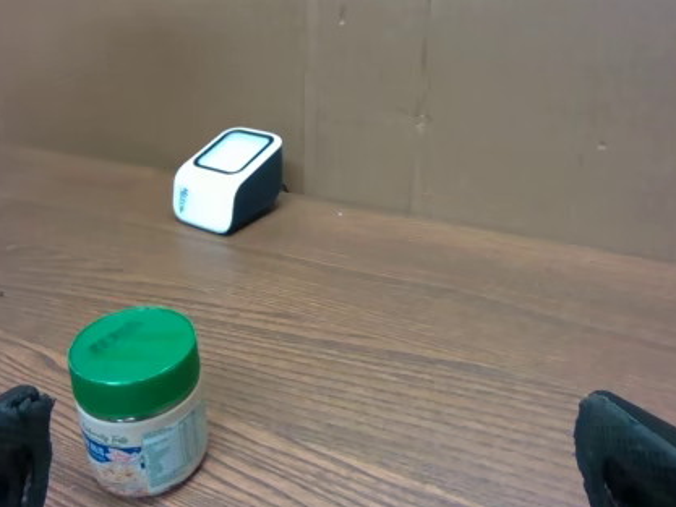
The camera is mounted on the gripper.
Which direction, left or right, aligns the end effector with the green-lidded jar at (133, 362)? -> left
how far till the fingertips are even with the green-lidded jar at (133, 362)
(Unit: cm) -> 13.9
